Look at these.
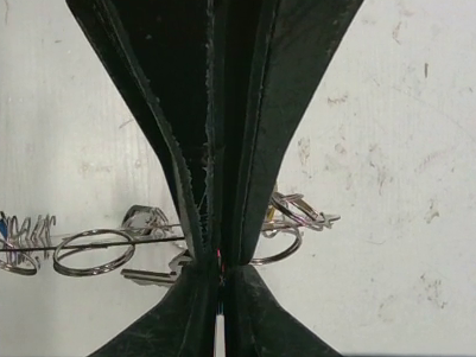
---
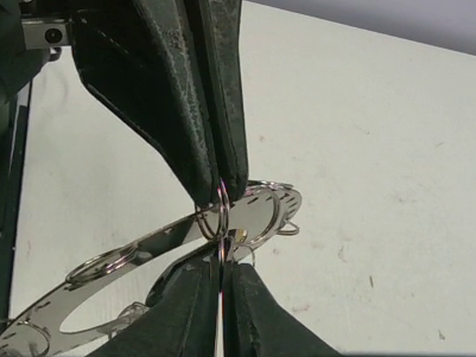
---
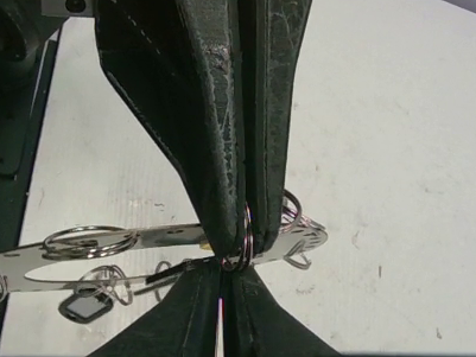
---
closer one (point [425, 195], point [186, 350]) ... Point [186, 350]
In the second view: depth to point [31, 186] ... 0.451 metres
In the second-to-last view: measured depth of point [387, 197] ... 0.605 metres
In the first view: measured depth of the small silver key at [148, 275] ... 0.362 metres
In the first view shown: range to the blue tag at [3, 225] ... 0.331 metres
